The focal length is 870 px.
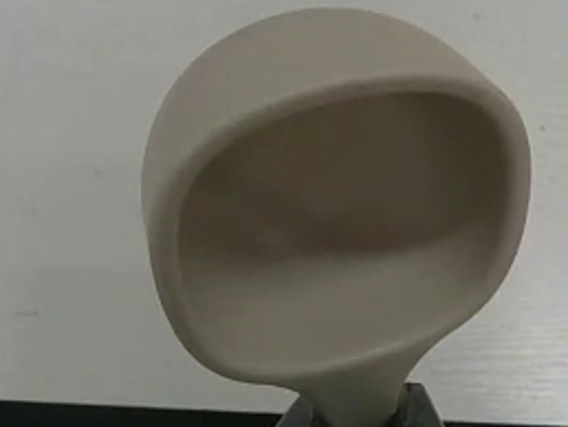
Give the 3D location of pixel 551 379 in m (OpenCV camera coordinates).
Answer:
(0.101, 0.062, 0.315)

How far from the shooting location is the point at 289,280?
0.134 m

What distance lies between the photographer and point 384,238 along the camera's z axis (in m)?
0.136

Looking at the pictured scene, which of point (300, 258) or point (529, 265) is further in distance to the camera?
point (529, 265)

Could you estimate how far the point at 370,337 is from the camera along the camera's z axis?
0.442 feet

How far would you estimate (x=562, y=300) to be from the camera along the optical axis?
324 mm

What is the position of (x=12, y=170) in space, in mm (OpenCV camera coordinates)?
(-113, -17, 387)

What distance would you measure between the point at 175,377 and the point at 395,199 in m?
0.228

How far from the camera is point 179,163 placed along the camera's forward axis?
114mm

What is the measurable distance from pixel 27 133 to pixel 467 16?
0.639 ft

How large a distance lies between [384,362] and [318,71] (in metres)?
0.047

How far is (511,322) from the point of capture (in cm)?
32.5

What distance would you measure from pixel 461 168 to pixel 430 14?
0.262 metres

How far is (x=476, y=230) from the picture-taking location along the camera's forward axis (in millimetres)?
135

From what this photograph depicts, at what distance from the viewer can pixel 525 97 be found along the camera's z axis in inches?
14.02

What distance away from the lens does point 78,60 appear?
40.1 centimetres

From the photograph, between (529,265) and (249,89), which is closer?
(249,89)

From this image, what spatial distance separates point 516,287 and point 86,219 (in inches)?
6.99

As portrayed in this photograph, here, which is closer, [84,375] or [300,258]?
[300,258]

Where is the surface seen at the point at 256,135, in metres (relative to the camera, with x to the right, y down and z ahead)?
(-0.003, -0.011, 0.123)
